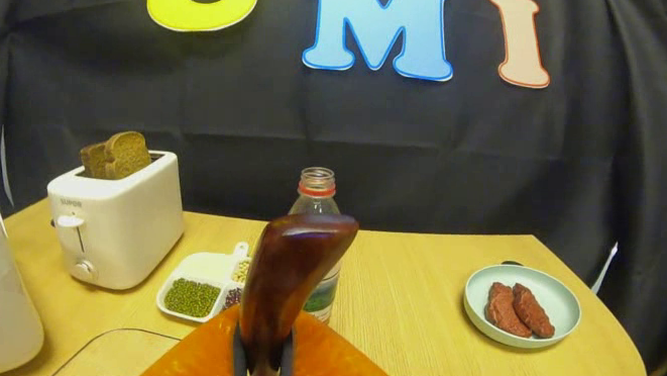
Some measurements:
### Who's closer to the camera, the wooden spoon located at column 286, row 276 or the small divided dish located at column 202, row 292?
The wooden spoon.

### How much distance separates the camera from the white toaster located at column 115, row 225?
It's about 31.6 centimeters away.

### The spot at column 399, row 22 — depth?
About 63.6 centimeters.

